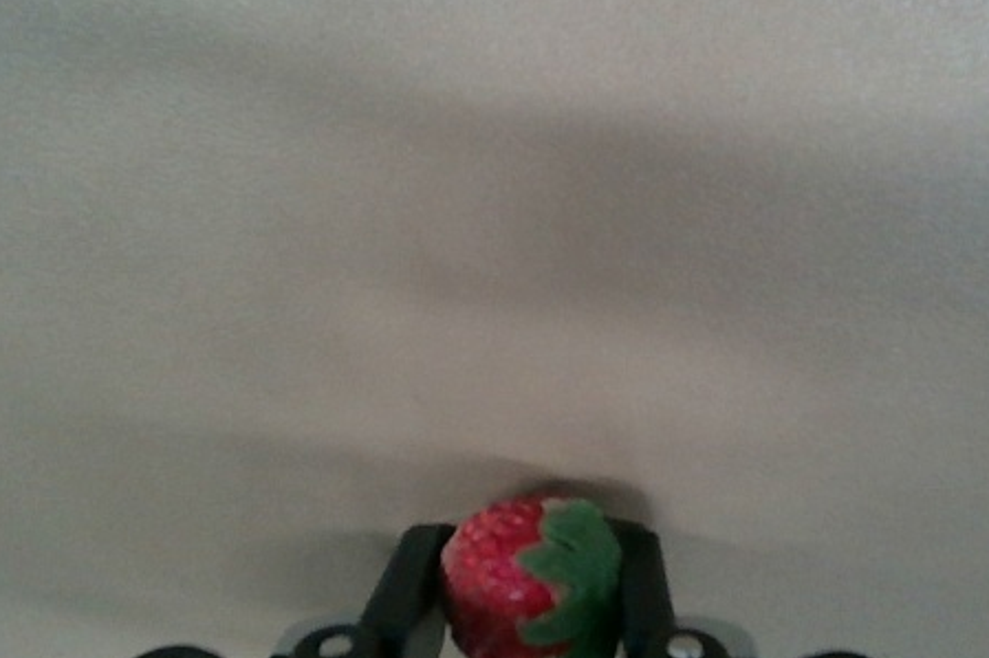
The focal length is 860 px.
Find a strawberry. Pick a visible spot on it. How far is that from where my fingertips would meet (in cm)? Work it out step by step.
Where the fingertips would meet: at (535, 582), depth ≈ 16.4 cm
Strawberry: at (529, 571), depth ≈ 12.5 cm
Ahead = object depth − fingertip depth = 12.5 − 16.4 = -3.9 cm
Right of the fingertips ≈ 0.2 cm
Down from the fingertips ≈ -1.6 cm
Distance = √(ahead² + right² + down²) = √((-3.9)² + 0.2² + (-1.6)²) = 4.2 cm
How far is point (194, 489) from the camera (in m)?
0.149
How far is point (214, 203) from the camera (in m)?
0.133
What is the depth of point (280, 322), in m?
0.139
